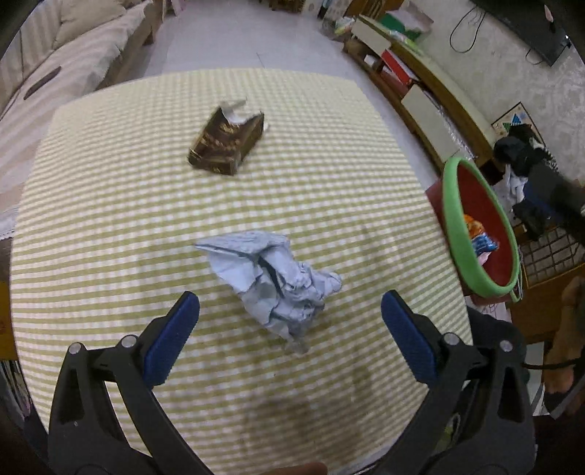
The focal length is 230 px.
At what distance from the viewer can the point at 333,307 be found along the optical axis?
6.97 inches

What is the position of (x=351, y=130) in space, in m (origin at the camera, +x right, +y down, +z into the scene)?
(0.081, -0.133, 0.273)

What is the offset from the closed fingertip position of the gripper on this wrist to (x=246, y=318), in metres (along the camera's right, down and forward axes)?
(-0.033, 0.032, 0.026)

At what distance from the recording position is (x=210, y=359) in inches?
5.40

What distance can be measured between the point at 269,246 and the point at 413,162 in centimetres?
117.4

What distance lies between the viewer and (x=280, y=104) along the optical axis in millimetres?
256

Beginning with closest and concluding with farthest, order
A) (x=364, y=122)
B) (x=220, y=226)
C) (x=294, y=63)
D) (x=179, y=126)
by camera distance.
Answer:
(x=220, y=226), (x=179, y=126), (x=364, y=122), (x=294, y=63)

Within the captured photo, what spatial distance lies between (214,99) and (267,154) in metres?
0.11

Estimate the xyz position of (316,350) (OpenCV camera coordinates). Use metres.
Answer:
(0.020, 0.096, 0.159)

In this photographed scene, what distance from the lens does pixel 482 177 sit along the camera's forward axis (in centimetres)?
31.5

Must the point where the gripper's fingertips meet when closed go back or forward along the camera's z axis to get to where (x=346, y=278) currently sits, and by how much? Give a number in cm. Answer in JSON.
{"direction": "forward", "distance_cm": 6.0}

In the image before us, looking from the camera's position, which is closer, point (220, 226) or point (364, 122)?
point (220, 226)

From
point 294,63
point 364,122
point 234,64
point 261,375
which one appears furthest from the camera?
point 294,63

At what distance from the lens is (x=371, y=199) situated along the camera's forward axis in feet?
0.77

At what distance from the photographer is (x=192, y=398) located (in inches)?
4.72

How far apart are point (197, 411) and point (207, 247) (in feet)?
0.42

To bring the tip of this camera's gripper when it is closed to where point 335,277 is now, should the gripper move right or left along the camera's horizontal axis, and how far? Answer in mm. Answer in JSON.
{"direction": "right", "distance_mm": 27}

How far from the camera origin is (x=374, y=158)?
262mm

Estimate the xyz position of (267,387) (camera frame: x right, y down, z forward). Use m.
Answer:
(-0.018, 0.120, 0.139)

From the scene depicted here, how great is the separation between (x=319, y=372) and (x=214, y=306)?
9.8 centimetres

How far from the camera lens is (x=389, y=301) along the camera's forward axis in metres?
0.10

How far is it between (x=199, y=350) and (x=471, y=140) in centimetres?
126.4

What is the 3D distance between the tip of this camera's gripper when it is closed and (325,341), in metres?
0.07

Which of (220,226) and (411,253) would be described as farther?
(411,253)

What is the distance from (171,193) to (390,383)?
0.27 meters

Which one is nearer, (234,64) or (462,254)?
(462,254)

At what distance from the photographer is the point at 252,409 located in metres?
0.13
